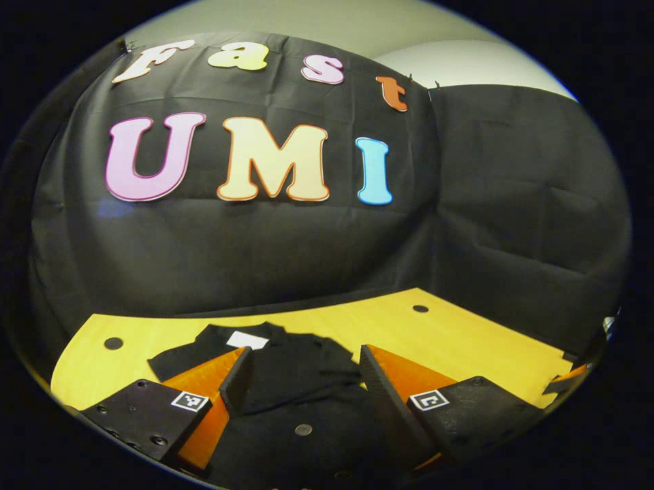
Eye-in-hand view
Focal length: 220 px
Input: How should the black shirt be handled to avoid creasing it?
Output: Lay flat, fold gently
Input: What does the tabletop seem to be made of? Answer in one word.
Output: Wood
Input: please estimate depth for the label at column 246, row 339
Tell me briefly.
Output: The label at column 246, row 339 sits about 39.2 cm away.
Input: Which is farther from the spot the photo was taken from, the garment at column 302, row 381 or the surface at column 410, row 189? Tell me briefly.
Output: Probably the surface at column 410, row 189.
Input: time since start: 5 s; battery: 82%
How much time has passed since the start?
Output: 5 seconds have passed since the start.
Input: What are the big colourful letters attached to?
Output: A black cloth backdrop
